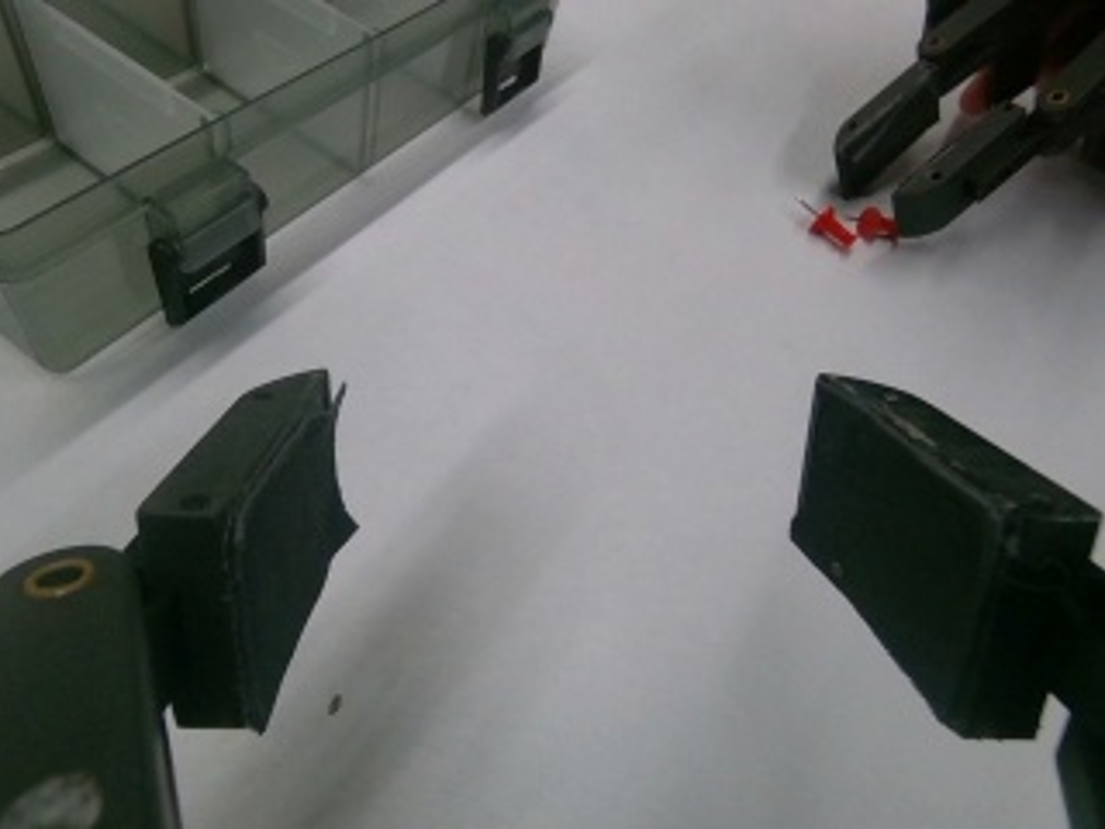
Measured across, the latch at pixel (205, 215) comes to 1.0 in.
